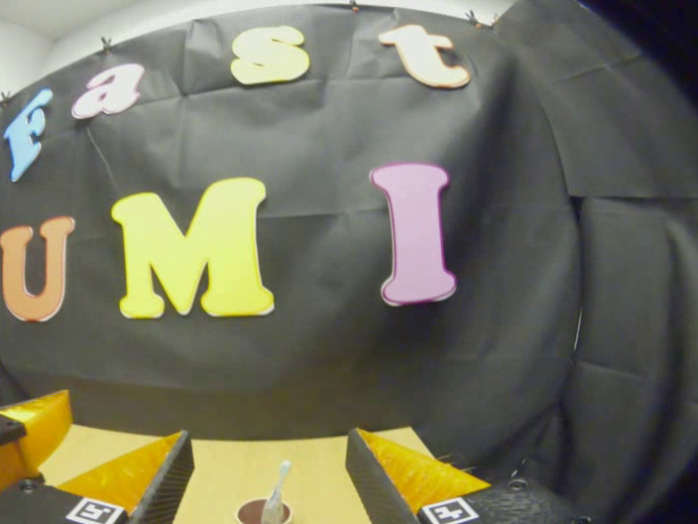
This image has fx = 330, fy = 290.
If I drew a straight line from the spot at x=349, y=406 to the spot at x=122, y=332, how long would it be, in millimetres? ~566 mm
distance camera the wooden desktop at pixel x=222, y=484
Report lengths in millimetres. ~448 mm
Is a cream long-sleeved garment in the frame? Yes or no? No
